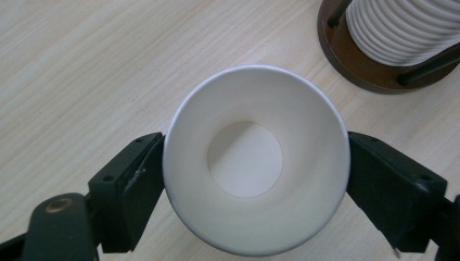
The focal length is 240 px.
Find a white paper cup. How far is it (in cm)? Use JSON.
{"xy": [256, 156], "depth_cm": 13.8}
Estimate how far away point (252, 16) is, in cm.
18.4
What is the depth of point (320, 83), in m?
0.18
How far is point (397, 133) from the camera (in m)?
0.17
